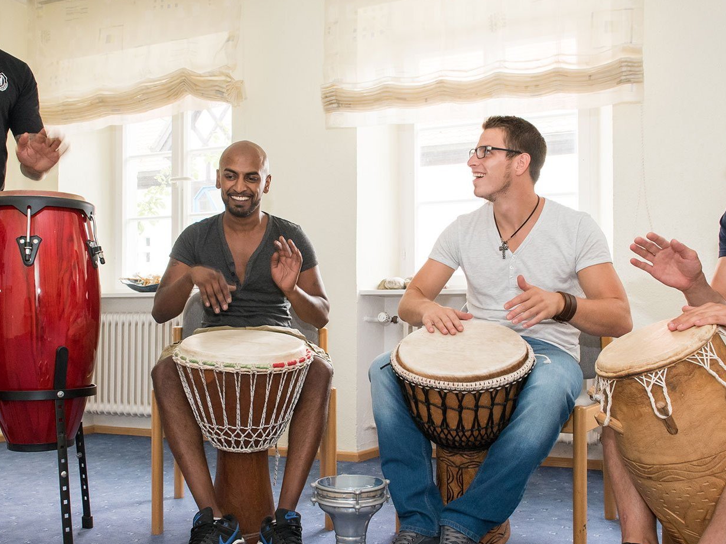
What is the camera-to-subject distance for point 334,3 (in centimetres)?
391

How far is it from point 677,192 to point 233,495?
7.69 ft

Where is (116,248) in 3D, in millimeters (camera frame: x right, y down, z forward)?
(-1671, -157, 4942)

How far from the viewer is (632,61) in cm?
333

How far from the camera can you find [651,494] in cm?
168

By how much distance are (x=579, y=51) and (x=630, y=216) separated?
0.78 metres

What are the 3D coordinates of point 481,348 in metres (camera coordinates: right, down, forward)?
(0.32, 0.21, 2.02)

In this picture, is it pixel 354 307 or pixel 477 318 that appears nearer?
pixel 477 318

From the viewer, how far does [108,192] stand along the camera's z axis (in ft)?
16.4

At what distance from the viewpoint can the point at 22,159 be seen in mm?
2431

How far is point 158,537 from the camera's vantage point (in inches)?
92.2

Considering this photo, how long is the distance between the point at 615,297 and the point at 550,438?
50 centimetres

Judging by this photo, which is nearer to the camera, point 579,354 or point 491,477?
point 491,477

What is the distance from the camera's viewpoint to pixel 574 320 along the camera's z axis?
2.17m

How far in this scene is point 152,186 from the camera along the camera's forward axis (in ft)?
15.8

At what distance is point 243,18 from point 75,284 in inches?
104

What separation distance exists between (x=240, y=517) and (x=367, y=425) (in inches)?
67.6

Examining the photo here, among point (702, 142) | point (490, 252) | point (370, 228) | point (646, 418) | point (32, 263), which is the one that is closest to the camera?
point (646, 418)

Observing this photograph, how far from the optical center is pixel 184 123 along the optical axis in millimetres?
4685

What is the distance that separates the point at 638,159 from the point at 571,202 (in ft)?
1.50

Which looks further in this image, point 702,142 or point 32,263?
point 702,142

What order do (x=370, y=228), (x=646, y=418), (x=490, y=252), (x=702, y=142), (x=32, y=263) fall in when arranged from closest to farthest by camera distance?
(x=646, y=418), (x=32, y=263), (x=490, y=252), (x=702, y=142), (x=370, y=228)

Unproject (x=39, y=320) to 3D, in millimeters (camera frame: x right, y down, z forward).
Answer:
(-886, 133, 1980)
